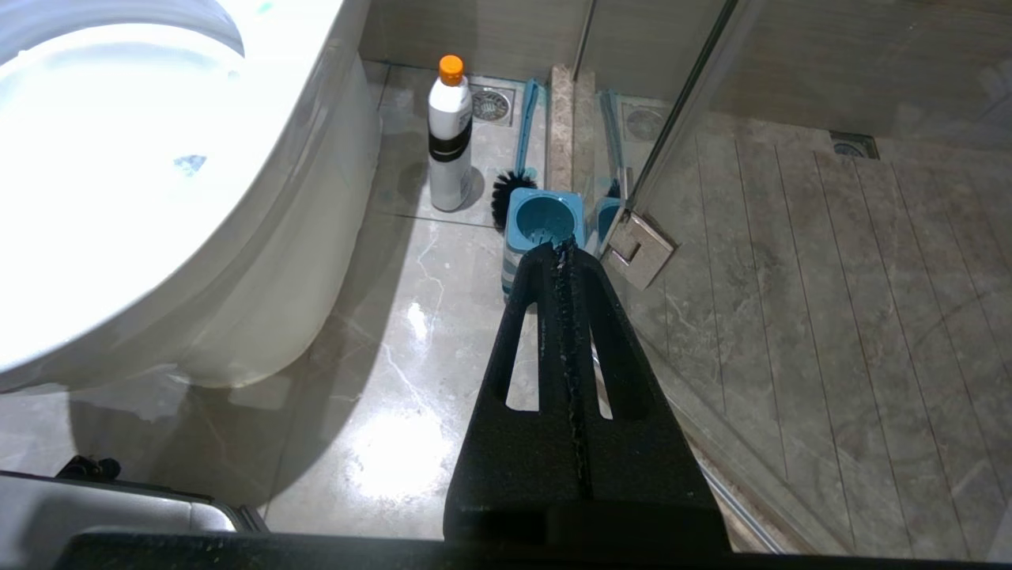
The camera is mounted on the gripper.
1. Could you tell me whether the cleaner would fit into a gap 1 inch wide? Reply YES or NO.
NO.
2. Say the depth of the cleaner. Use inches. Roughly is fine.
About 27 inches.
